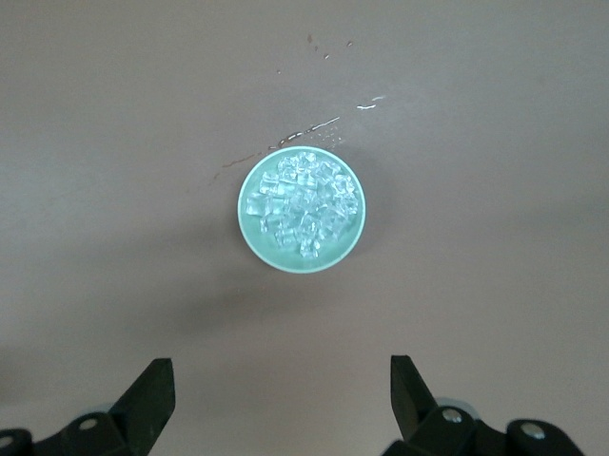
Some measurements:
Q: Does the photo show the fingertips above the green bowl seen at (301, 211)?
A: No.
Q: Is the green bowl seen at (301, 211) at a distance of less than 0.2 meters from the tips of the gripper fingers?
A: No.
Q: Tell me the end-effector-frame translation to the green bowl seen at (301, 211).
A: Right 0.007 meters, up 0.051 meters, forward 0.255 meters.
